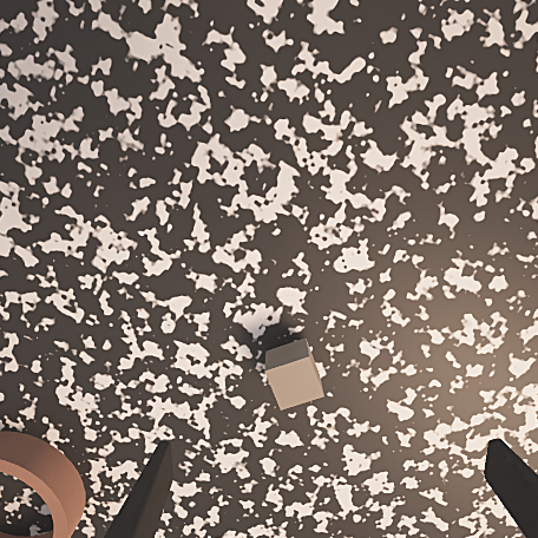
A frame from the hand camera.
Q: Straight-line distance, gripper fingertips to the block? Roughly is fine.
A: 9 cm
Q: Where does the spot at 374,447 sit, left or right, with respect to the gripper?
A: right
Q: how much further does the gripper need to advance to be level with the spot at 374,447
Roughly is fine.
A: 11 cm
